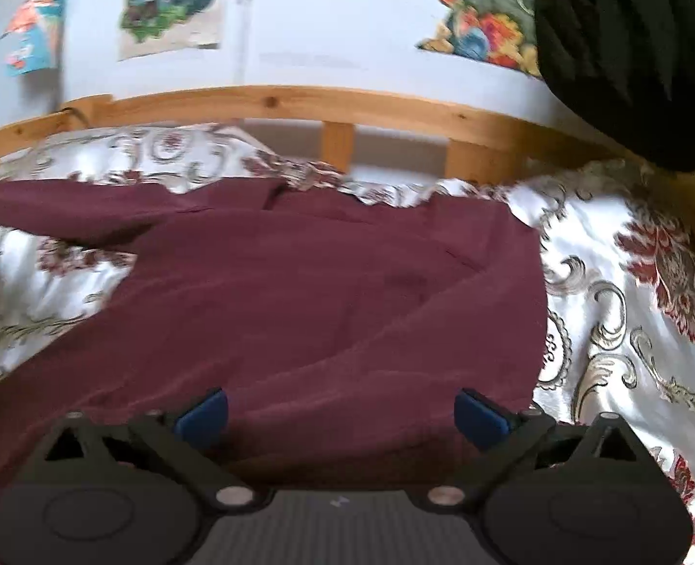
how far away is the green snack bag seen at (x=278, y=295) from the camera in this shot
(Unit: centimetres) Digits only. not in the image
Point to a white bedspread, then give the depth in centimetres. (x=629, y=307), 25.3 cm
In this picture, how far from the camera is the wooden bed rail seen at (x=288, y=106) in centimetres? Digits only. 51.5
